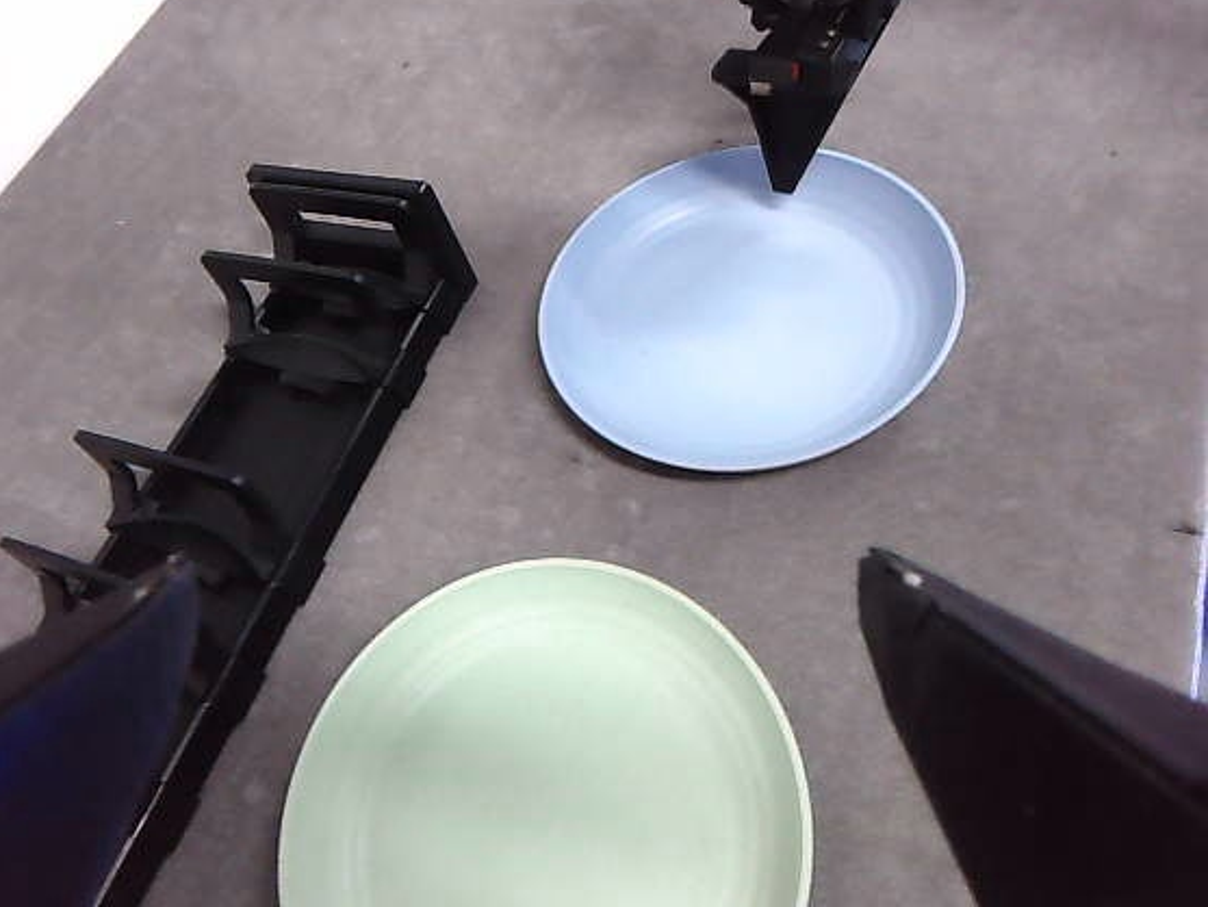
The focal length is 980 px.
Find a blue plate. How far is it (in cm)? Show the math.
Position in the image: (734, 326)
Edges: (542, 299), (960, 322)
Apparent span = sqrt((960 - 542)^2 + (322 - 299)^2) = 419 px
Actual span ≈ 19.9 cm
Depth = focal length * actual span / apparent span = 980 * 19.9 / 419 = 46.5 cm
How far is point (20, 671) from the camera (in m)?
0.08
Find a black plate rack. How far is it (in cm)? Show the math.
Position in the image: (367, 278)
Edges: (78, 445), (317, 572)
Apparent span = sqrt((317 - 78)^2 + (572 - 445)^2) = 271 px
Actual span ≈ 12.9 cm
Depth = focal length * actual span / apparent span = 980 * 12.9 / 271 = 46.6 cm
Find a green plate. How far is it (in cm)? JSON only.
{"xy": [554, 738], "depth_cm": 10.3}
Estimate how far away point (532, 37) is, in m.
0.68
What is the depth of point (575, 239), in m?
0.53
